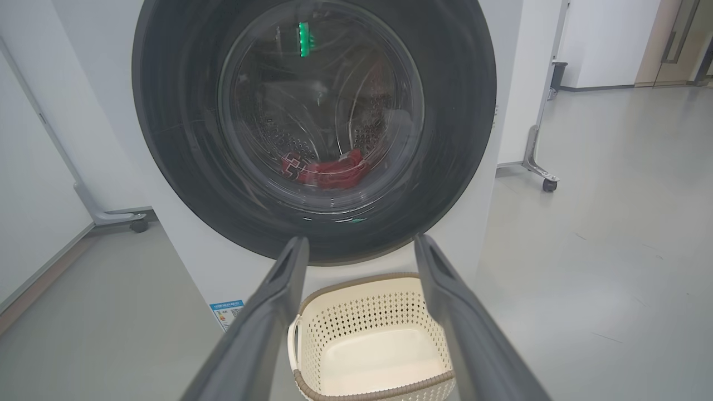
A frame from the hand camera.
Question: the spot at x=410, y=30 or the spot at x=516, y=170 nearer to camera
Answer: spot at x=410, y=30

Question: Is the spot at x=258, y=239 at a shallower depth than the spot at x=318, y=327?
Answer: yes

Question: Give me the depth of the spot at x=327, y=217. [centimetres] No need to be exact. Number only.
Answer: 47

